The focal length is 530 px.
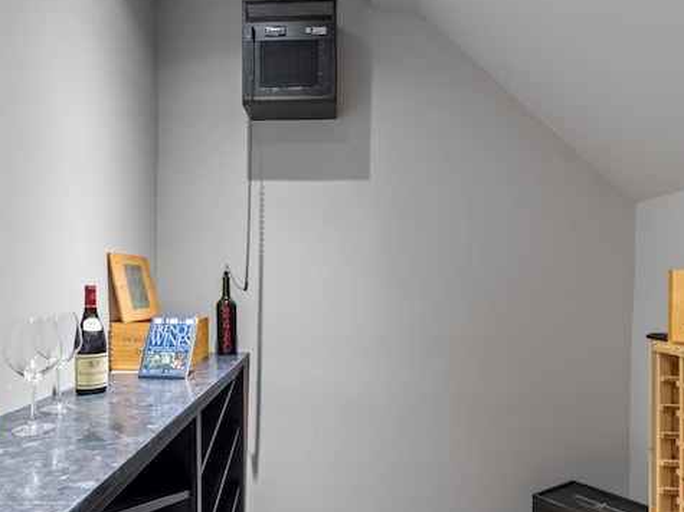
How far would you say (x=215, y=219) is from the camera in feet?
8.03

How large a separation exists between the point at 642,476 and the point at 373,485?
115cm

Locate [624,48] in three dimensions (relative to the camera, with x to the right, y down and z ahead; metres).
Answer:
(0.90, -0.66, 1.78)

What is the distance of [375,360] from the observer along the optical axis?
2427 mm

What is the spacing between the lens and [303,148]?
2467 mm

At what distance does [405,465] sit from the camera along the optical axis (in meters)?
2.40

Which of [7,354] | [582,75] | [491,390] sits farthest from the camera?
[491,390]

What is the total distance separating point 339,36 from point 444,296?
4.24 ft

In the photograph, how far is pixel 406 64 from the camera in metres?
2.48

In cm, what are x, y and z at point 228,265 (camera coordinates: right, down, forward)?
(-53, 4, 244)

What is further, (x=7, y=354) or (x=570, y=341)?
(x=570, y=341)

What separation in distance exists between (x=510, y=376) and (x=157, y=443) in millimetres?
1756

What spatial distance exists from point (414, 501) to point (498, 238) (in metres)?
1.26

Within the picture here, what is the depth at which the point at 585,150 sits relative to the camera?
241 cm

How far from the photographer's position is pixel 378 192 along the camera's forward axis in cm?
246

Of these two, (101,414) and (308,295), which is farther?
(308,295)

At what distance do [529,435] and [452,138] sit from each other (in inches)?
54.7

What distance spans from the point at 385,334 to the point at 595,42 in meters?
1.38

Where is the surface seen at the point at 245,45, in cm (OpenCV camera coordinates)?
(-41, -90, 227)

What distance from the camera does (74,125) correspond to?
1691 mm

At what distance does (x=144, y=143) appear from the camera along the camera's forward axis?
2.30 m

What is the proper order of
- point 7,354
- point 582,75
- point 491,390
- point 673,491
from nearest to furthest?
point 7,354 < point 673,491 < point 582,75 < point 491,390

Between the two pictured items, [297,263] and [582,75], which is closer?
[582,75]
